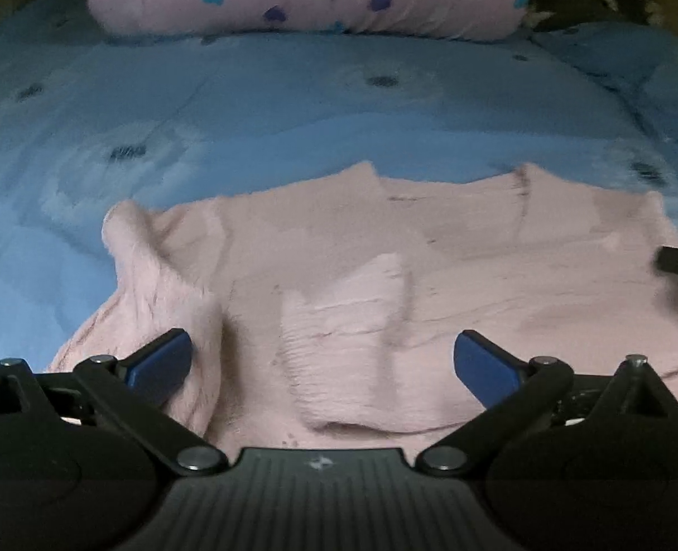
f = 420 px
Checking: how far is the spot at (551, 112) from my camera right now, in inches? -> Its depth is about 19.3 in.
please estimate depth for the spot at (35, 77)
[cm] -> About 55.6 cm from the camera.
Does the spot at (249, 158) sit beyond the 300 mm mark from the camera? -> yes
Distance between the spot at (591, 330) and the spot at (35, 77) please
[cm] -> ~88.5 cm
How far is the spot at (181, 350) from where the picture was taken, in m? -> The camera is 0.128 m from the spot at (181, 350).
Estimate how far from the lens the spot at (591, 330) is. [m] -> It's 0.236 m away.
